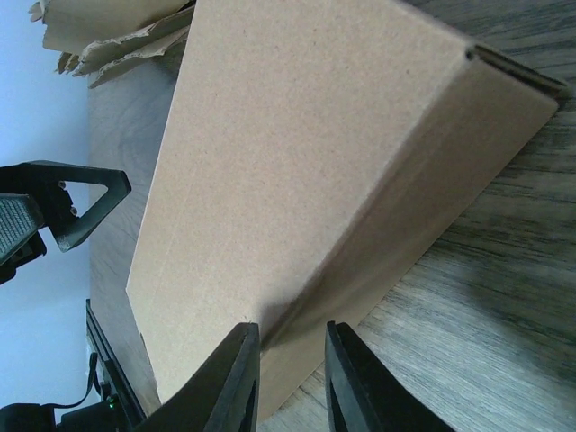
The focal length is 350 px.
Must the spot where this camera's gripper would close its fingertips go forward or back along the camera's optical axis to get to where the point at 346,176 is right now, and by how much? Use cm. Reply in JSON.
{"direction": "back", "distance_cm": 2.6}

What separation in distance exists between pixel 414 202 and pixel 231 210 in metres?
0.052

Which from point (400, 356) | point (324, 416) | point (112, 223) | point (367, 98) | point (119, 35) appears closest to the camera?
point (367, 98)

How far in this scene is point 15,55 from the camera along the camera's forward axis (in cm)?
54.3

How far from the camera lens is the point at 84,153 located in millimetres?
618

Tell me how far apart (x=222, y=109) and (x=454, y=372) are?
10.6 cm

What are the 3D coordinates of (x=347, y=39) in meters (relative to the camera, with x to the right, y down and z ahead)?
(0.012, -0.034, 0.067)

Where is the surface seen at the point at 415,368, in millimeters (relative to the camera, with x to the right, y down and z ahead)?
(43, 51, 116)

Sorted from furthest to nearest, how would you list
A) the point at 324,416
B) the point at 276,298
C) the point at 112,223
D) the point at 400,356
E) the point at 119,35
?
1. the point at 112,223
2. the point at 119,35
3. the point at 324,416
4. the point at 400,356
5. the point at 276,298

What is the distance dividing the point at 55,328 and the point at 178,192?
2.236ft

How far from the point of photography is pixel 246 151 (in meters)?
0.097

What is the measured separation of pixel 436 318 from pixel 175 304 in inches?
3.78

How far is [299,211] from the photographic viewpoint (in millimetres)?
81

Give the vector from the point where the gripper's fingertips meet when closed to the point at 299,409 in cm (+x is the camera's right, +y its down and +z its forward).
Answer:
(0.5, 5.8, 7.1)

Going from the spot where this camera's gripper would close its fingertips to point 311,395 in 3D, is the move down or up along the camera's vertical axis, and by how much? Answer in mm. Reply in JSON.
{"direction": "down", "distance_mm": 47}

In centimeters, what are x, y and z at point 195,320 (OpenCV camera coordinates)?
(-3.2, 3.8, 12.6)

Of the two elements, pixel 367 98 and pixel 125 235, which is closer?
pixel 367 98

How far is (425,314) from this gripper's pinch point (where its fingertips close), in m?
0.047

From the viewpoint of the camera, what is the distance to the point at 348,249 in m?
0.076

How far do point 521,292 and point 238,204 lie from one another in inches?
3.12

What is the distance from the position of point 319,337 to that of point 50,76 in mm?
664

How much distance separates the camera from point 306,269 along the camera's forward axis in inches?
3.16

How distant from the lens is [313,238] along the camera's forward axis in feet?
0.255

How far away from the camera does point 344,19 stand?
2.65 inches

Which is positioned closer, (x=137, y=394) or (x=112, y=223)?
(x=137, y=394)

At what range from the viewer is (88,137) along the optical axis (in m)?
0.576

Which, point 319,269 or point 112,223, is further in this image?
point 112,223
